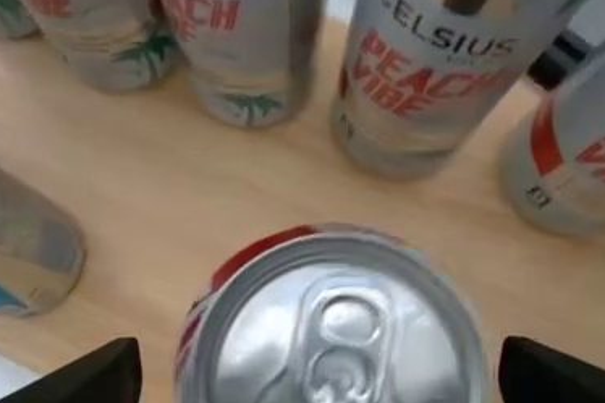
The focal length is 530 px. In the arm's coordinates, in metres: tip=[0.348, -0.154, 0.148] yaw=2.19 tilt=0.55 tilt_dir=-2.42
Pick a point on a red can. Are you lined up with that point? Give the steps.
Red can: at (334, 379)
Where the gripper would land: (321, 370)
Error right in the image: about 0.002 m
Error up in the image: about -0.003 m
Image right, in the arm's axes = (cos(yaw), sin(yaw)) = (cos(2.19), sin(2.19)) = (-0.580, 0.814)
Image up, in the arm's axes = (-sin(yaw), cos(yaw)) = (-0.814, -0.580)
Move = error right * image right + error up * image up = 0.002 * (-0.580, 0.814) + (-0.003) * (-0.814, -0.580) = (0.001, 0.003) m
New position = tip + move = (0.348, -0.154) + (0.001, 0.003) = (0.349, -0.151) m
Length of the move = sqrt(0.001^2 + 0.003^2) = 0.003 m
Lined up (within 0.02 m)? 0.003 < 0.02, so yes
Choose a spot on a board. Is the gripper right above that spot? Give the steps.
Board: at (162, 201)
Where the gripper would land: (321, 370)
Error right in the image: about -0.063 m
Error up in the image: about 0.072 m
Image right, in the arm's axes = (cos(yaw), sin(yaw)) = (cos(2.19), sin(2.19)) = (-0.580, 0.814)
Image up, in the arm's axes = (-sin(yaw), cos(yaw)) = (-0.814, -0.580)
Move = error right * image right + error up * image up = -0.063 * (-0.580, 0.814) + 0.072 * (-0.814, -0.580) = (-0.022, -0.093) m
New position = tip + move = (0.348, -0.154) + (-0.022, -0.093) = (0.326, -0.247) m
Length of the move = sqrt((-0.022)^2 + (-0.093)^2) = 0.096 m
Lined up (within 0.02 m)? 0.096 >= 0.02, so no
